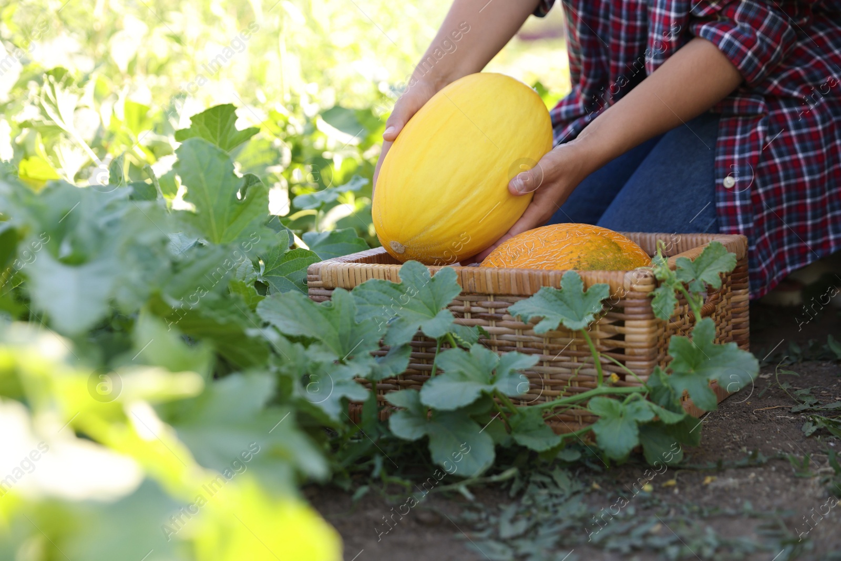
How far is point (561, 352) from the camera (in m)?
1.931
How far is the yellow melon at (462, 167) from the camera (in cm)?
209.7
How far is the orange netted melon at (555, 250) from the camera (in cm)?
200.9
